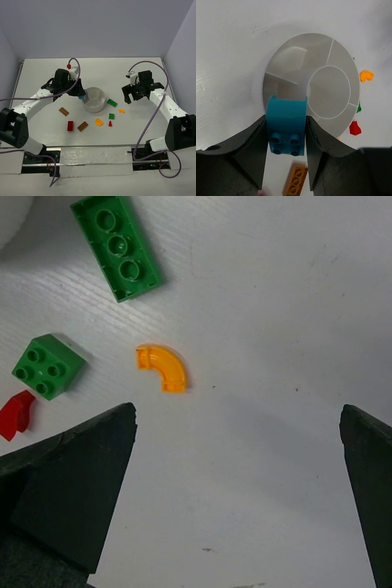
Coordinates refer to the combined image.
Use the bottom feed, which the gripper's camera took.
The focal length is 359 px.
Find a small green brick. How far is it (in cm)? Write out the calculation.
Pixel: (48, 367)
Edge pixels: (32, 389), (65, 343)
Span in pixels = √((65 − 32)² + (389 − 343)²) = 57 px
Real span ≈ 3.7 cm
Distance = focal length × real span ÷ span in pixels = 359 × 3.7 ÷ 57 = 23.3 cm
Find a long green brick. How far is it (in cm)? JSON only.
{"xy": [117, 242], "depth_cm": 22.4}
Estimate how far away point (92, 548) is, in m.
0.110
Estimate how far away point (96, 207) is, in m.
0.219
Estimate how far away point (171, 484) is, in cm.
27.9
